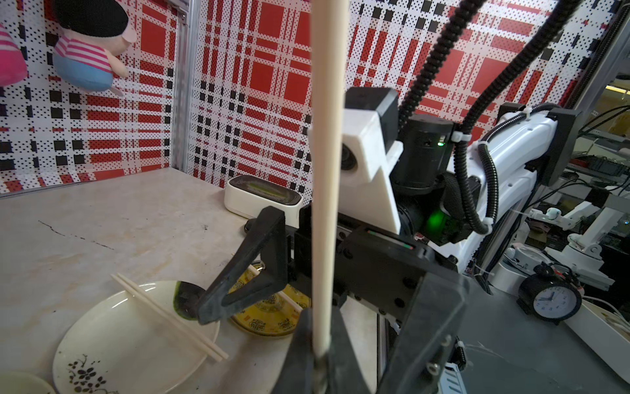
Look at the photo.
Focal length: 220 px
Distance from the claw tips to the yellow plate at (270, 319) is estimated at 11 inches.
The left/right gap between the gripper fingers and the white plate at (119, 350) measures 9 inches left.
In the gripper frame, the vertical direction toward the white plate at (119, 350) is down.
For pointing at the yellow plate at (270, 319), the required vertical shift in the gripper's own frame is down.
